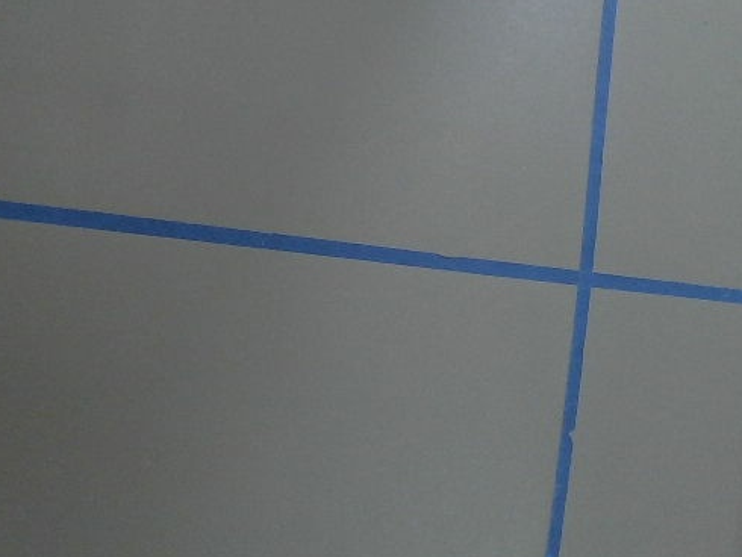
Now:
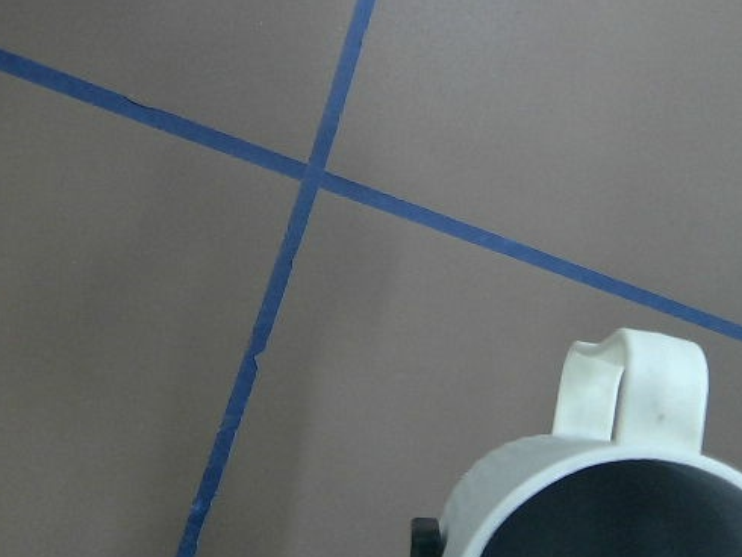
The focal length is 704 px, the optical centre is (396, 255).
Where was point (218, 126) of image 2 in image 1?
[438, 236]
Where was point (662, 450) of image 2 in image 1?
out of view
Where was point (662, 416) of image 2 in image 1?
out of view
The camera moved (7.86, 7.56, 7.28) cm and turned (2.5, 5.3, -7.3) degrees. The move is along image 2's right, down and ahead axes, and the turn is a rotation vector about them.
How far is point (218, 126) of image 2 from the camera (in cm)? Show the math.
Match in image 1: (438, 236)
Lens distortion: small
With the camera's turn undone = (438, 236) rotated by (-2.5, -5.3, 7.3) degrees = (373, 268)
Disparity in x = 373 - 218 = 155 px
Pixels from centre = 373 - 396 = -23 px
Depth = (focal length * move right - pixels from centre * move ahead) / disparity = (704 * 7.86 - (-23) * 7.28) / 155 = (5533.44 - (-167.44)) / 155 = 5700.88 / 155 = 36.8 cm
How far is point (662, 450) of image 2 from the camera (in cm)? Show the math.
Match in image 1: out of view, so can't triangulate
Depth by eye: about 17.1 cm
